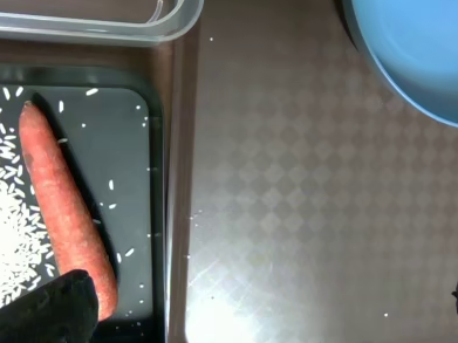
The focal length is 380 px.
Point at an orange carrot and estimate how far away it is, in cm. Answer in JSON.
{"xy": [74, 235], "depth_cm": 21.6}
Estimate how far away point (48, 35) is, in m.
0.22
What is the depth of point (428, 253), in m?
0.31
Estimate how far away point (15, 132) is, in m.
0.22
